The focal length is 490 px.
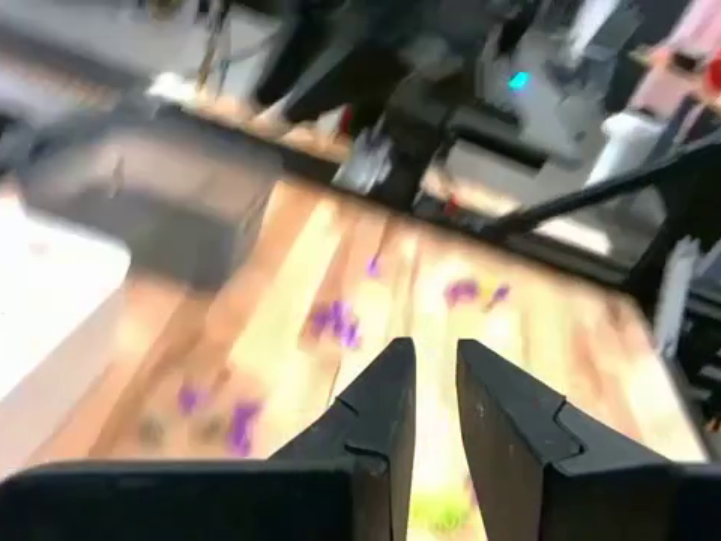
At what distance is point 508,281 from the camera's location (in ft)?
1.949

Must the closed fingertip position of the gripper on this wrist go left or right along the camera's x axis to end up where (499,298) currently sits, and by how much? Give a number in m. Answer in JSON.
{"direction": "right", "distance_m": 0.145}

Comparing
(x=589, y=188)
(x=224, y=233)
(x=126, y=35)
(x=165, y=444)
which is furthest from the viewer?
(x=126, y=35)

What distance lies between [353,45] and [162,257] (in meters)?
0.248

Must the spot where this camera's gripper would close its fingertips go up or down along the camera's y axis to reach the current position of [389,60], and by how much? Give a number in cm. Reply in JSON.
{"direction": "up", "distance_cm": 14.1}

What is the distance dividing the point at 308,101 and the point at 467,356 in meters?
0.231

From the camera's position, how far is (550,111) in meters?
1.105

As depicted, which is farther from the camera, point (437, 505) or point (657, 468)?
point (437, 505)

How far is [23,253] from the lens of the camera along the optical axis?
1.101 feet

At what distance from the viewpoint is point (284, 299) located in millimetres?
459

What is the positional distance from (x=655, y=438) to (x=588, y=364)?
0.309ft

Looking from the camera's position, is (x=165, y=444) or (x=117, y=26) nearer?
(x=165, y=444)

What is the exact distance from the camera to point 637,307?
0.634 m

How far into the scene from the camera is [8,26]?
2.858m

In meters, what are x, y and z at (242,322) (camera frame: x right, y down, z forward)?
(-0.100, 0.044, 0.423)

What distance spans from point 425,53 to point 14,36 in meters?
3.353

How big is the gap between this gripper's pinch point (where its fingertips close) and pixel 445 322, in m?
0.395

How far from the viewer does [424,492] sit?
338mm

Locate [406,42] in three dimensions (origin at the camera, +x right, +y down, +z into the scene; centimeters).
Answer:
(2.6, -12.8, 27.3)

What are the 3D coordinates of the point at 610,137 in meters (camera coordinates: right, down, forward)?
(1.617, -0.860, 3.036)

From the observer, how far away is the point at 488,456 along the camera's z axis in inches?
3.19

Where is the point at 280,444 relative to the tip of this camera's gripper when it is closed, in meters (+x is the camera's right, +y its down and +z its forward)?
(-0.073, 0.100, 0.232)

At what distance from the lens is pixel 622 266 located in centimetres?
67.2

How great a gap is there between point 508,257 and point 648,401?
0.242 m

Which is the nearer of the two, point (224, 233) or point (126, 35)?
point (224, 233)

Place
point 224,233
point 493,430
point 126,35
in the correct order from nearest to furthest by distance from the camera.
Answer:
1. point 493,430
2. point 224,233
3. point 126,35

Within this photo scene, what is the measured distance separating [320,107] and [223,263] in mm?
189
